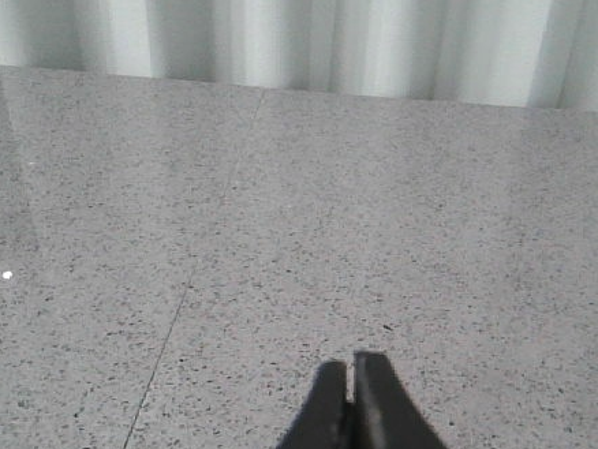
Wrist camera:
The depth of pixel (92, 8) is 69.3 cm.
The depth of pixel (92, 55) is 72.6 cm.
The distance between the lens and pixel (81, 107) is 63.5 cm.
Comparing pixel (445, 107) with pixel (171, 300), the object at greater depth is pixel (445, 107).
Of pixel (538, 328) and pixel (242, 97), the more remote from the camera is pixel (242, 97).
